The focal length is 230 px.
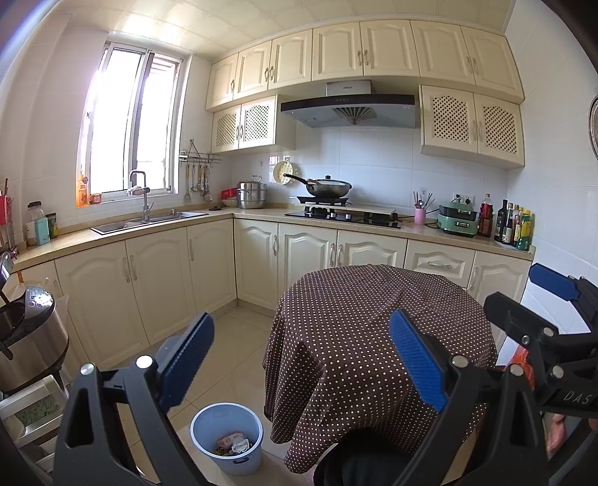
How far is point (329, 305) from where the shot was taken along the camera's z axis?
54.4 cm

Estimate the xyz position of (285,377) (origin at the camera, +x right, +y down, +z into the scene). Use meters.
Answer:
(-0.035, 0.282, 0.453)

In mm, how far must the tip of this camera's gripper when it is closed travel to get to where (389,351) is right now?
323

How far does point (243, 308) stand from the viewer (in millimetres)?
1850

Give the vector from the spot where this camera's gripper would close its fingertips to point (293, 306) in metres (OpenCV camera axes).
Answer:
(-0.017, 0.100, 0.405)

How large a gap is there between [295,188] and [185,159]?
3.420 feet

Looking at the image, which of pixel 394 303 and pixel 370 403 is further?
pixel 394 303

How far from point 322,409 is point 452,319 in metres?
0.366

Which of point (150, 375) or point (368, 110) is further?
point (368, 110)

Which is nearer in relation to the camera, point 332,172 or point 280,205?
point 332,172

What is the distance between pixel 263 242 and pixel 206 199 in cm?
89.1

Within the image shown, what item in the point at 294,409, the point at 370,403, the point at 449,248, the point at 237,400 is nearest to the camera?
the point at 370,403

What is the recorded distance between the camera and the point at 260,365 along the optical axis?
3.986ft

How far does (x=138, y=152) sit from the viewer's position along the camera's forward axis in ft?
4.684

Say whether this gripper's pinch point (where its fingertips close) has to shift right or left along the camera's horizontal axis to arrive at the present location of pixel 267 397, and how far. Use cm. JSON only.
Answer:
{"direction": "left", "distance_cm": 10.7}

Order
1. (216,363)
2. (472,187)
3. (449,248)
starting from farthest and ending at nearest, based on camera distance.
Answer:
1. (472,187)
2. (216,363)
3. (449,248)

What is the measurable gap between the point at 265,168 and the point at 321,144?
1.953 feet

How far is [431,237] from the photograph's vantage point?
1.079 m

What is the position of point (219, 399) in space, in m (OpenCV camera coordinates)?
(-0.412, 0.751, 0.927)

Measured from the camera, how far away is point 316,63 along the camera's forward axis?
1.234 meters

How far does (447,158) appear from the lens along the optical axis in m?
1.354

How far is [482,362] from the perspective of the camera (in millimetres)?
322

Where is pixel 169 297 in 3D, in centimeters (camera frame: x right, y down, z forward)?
(-81.1, 29.0, 123.0)

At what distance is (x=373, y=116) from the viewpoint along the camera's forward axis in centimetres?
135.4

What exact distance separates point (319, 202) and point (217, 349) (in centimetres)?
118.7

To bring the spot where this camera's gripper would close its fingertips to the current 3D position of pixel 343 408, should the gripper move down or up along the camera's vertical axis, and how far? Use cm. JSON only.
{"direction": "down", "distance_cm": 24.5}

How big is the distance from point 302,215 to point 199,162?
3.824ft
